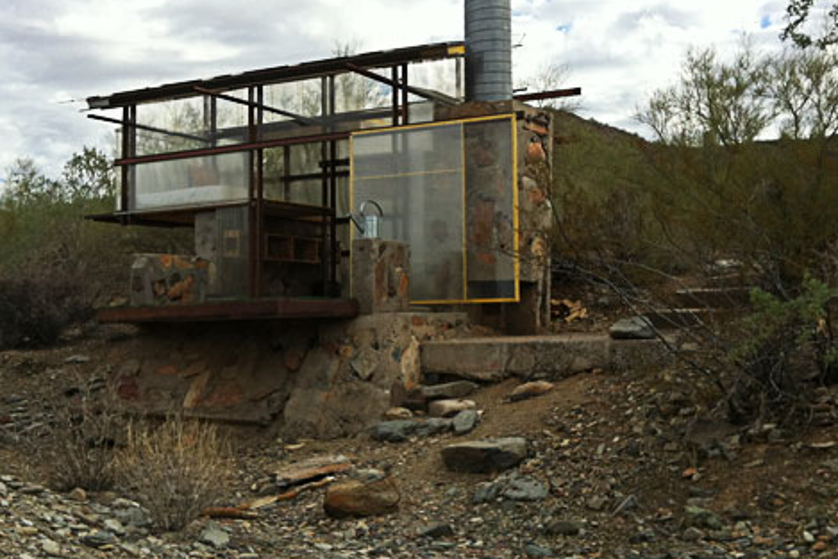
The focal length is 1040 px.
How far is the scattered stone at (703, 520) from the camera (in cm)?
609.8
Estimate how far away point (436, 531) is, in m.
6.688
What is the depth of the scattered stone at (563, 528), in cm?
641.4
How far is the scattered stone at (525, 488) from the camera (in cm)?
701.6
